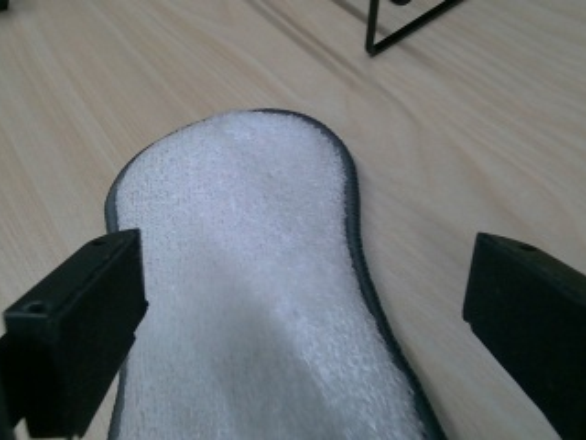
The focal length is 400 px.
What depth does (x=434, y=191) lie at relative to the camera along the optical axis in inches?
6.33

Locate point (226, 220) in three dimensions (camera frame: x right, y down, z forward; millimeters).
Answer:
(-25, 0, 149)

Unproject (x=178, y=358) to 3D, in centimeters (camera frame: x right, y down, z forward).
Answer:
(-3.9, 4.7, 13.2)

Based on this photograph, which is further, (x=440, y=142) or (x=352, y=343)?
(x=440, y=142)

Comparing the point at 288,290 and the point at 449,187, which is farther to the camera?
the point at 449,187

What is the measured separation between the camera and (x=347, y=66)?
195mm

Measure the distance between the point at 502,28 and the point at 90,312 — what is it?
0.22 m

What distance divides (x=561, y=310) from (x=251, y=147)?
0.12 metres

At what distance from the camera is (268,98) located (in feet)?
0.62

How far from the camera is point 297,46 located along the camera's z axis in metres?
0.20

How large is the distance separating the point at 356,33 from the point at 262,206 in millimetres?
114

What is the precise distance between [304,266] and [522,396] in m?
0.08

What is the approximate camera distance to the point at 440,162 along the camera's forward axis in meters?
0.17

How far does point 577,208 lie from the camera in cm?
15.4

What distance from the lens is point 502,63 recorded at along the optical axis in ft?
0.62

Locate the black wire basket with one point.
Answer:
(372, 48)

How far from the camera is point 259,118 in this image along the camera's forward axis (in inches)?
6.74

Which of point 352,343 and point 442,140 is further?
point 442,140
